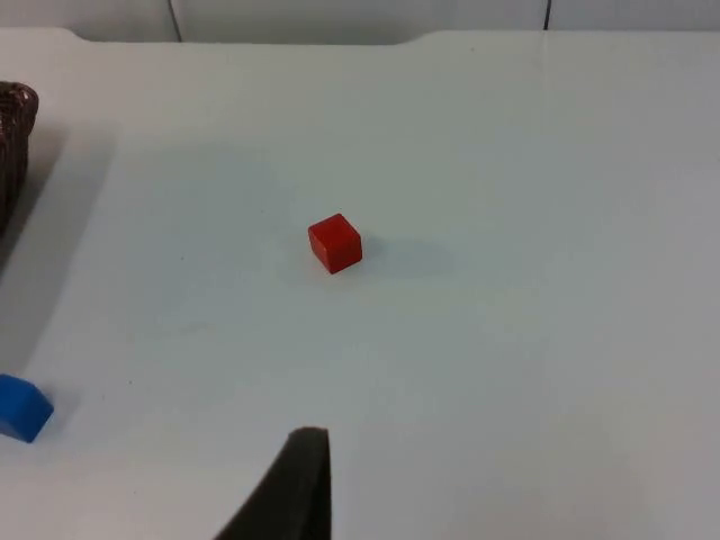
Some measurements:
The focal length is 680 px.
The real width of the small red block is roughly thirty-eight millimetres.
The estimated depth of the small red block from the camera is four hundred ninety-nine millimetres.
